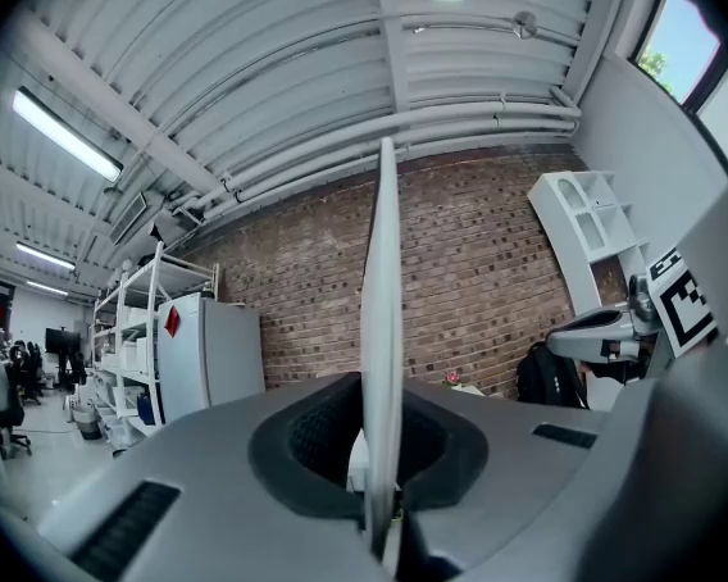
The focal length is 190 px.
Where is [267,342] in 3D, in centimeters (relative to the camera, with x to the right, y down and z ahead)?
(-75.1, 41.1, 140.7)

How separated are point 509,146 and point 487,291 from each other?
149.1 centimetres

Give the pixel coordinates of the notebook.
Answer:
(382, 308)

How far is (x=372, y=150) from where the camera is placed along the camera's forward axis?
1285 mm

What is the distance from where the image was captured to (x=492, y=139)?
122.6 centimetres

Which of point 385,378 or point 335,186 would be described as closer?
point 385,378

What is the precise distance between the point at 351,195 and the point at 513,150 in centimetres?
161.2

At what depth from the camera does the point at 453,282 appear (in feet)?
3.968

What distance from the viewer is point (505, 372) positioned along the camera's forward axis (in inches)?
40.66

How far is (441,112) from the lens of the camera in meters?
0.979

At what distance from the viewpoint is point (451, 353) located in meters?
1.134

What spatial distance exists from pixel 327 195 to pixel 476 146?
1.442m

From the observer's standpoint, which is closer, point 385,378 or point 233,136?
point 385,378

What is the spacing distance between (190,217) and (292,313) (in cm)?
152.5

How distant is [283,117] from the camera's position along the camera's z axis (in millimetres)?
1168

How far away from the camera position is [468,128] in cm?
112.1

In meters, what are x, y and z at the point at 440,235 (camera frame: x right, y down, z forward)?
(0.543, -0.393, 1.286)

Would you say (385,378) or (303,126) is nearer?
(385,378)
